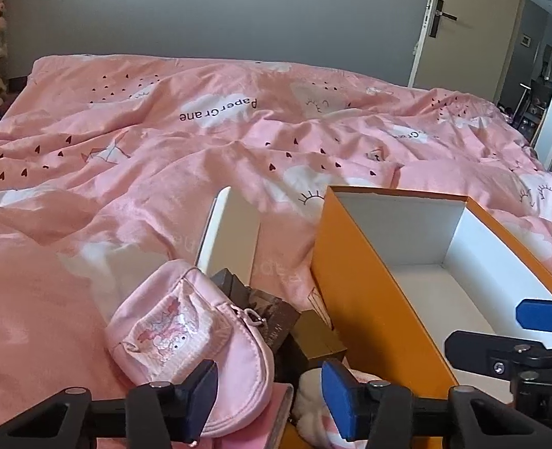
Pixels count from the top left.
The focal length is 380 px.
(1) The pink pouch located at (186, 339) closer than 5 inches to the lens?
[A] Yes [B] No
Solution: B
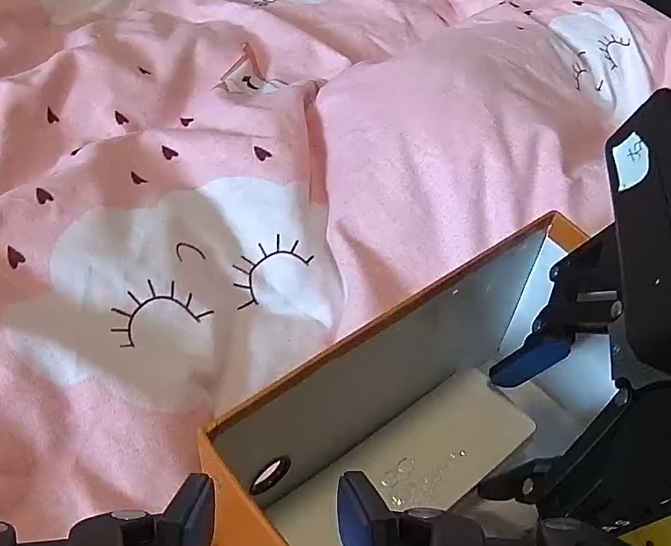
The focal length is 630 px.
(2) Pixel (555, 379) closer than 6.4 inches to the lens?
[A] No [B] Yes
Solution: A
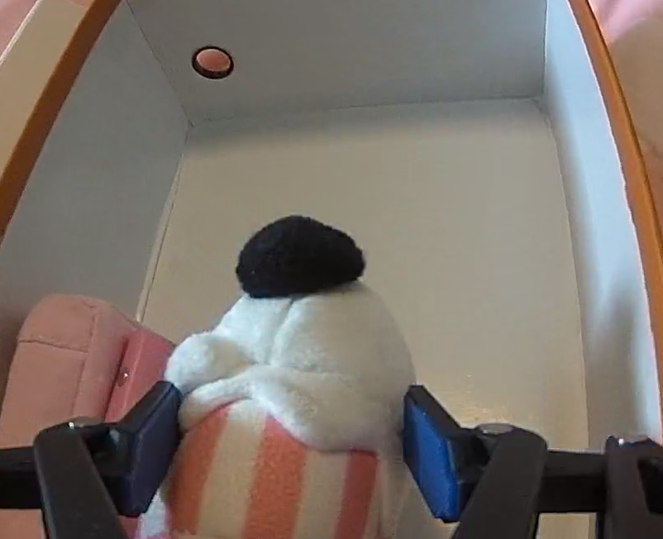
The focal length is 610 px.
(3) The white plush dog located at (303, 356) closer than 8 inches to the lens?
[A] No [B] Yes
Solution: B
